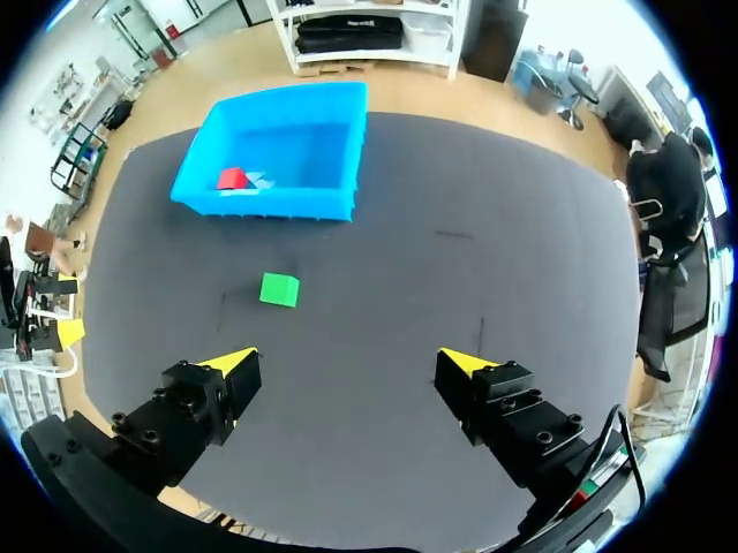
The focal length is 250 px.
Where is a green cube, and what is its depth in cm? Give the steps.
Position in the image: (279, 290)
Edges: (277, 304), (282, 274)
Size in pixels = √((282 - 277)² + (304 - 274)²) = 30 px
True size ≈ 3.0 cm
Distance = focal length · true size / size in pixels = 250 · 3.0 / 30 = 25.0 cm
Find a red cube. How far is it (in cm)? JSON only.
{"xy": [231, 177], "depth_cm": 26.6}
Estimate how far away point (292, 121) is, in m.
0.297
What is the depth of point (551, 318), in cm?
22.5
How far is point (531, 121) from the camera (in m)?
1.059
